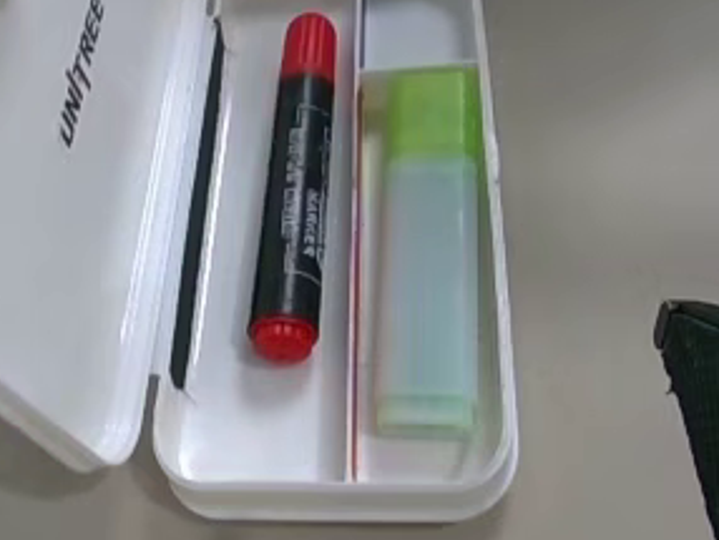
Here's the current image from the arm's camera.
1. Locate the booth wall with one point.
Not in view.
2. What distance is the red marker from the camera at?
Approx. 277 millimetres.
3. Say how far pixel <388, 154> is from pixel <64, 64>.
Approx. 97 millimetres.
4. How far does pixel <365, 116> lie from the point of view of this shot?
Approx. 306 millimetres.
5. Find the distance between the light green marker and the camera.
Approx. 274 millimetres.
